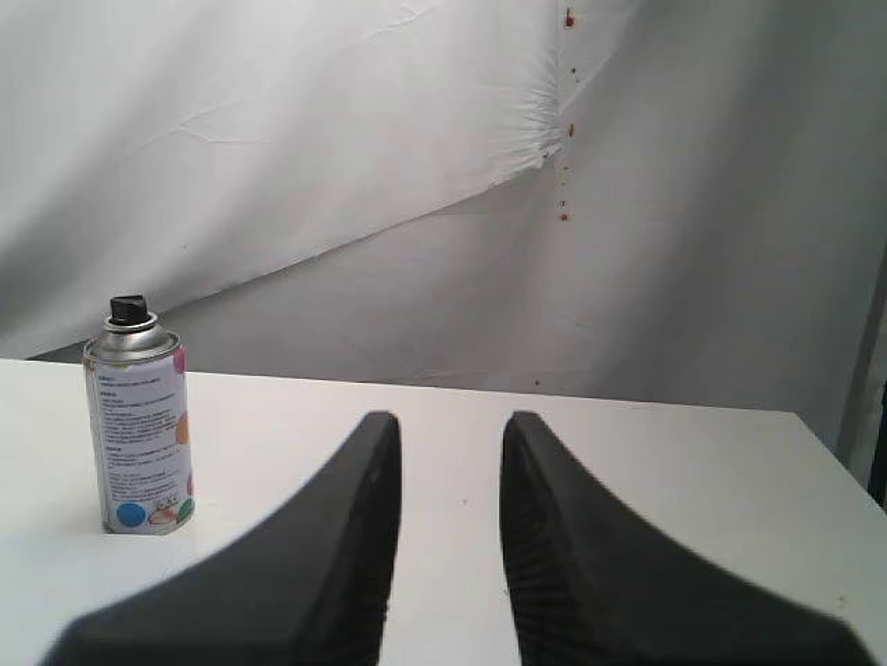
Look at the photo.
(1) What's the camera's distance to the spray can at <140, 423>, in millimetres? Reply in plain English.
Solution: The distance between the lens and the spray can at <140, 423> is 444 millimetres.
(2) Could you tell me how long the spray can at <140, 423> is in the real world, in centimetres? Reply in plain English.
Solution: At full length, the spray can at <140, 423> measures close to 16.3 centimetres.
